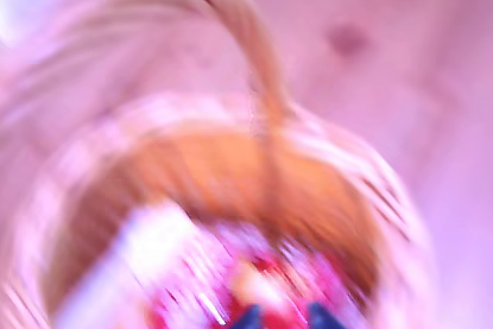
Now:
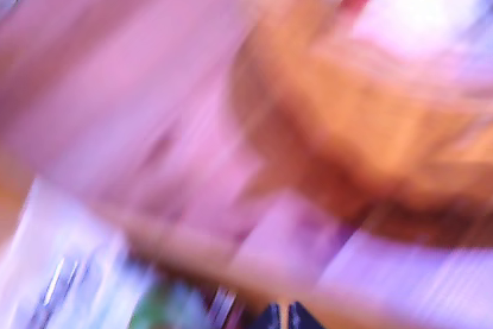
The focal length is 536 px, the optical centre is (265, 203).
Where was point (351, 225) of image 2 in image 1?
out of view
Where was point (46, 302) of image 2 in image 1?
out of view
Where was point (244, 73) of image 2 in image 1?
out of view
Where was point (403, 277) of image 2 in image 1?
out of view
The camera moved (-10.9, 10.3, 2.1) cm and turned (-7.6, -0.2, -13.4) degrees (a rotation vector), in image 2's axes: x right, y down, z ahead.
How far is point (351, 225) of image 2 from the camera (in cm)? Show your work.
In image 1: out of view, so can't triangulate
Estimated depth ≈ 30.3 cm
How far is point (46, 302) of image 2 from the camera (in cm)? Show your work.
In image 1: out of view, so can't triangulate
Estimated depth ≈ 23.1 cm
